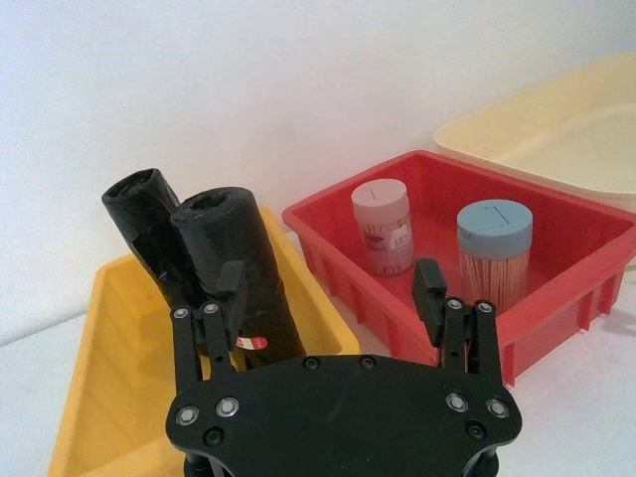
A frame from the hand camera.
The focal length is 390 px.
Q: Using depth, how far is pixel x=184, y=68 from the garbage bag seen at x=260, y=288? Answer in a sentence.
A: The segment joining pixel x=184, y=68 and the garbage bag seen at x=260, y=288 has a length of 0.266 metres.
Q: Need the closer of the garbage bag seen at x=260, y=288 and pixel x=134, y=410 to the camera. Answer in a sentence.
A: In this photo, of the garbage bag seen at x=260, y=288 and pixel x=134, y=410, the one closer to the camera is the garbage bag seen at x=260, y=288.
Q: Pixel x=51, y=27 further away than pixel x=184, y=68? Write 1 for yes and 0 for no.
A: 0
Q: What is the depth value of pixel x=498, y=115? Tell me briefly.
A: Pixel x=498, y=115 has a depth from the camera of 0.535 metres.
